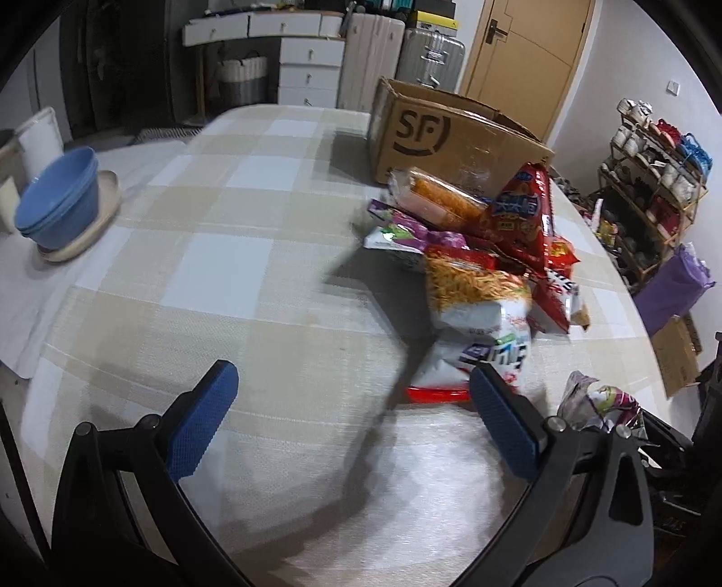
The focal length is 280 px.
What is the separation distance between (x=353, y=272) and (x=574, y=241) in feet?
1.238

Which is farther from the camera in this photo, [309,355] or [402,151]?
[402,151]

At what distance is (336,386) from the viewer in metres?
0.175

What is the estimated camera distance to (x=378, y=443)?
0.503ft

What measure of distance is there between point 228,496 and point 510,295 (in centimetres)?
22.4

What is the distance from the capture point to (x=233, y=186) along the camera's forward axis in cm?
30.6

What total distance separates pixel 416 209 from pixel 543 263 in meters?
0.127

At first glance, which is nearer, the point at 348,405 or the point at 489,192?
the point at 348,405

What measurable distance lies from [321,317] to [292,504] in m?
0.136

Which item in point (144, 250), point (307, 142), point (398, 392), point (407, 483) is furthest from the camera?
point (307, 142)

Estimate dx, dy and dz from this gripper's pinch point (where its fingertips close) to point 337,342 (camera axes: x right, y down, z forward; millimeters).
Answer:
(-12, 7, 65)

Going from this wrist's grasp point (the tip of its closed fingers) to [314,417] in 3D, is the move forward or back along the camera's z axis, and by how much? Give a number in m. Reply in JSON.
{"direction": "forward", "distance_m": 0.029}

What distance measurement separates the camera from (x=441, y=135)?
28.1 centimetres

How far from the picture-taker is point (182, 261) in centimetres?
22.3

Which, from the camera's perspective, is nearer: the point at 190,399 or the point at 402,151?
the point at 190,399

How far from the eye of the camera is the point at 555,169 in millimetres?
2451

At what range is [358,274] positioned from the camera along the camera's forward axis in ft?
0.783

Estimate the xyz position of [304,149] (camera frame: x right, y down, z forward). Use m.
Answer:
(-0.078, -0.211, 0.387)

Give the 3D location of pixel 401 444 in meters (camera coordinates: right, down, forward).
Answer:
(0.030, 0.102, 0.154)

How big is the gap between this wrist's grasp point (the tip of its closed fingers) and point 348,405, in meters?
0.057

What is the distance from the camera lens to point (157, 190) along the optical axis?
0.292 m

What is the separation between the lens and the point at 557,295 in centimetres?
18.0

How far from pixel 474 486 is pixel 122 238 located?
0.409 metres

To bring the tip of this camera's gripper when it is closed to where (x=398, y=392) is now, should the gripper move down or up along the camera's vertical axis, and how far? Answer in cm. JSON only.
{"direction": "down", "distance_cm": 3.9}

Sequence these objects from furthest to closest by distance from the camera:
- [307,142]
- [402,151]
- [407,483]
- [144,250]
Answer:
[307,142], [402,151], [144,250], [407,483]

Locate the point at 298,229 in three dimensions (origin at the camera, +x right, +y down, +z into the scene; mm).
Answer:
(-57, -55, 267)

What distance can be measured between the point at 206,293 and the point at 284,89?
2.067 metres
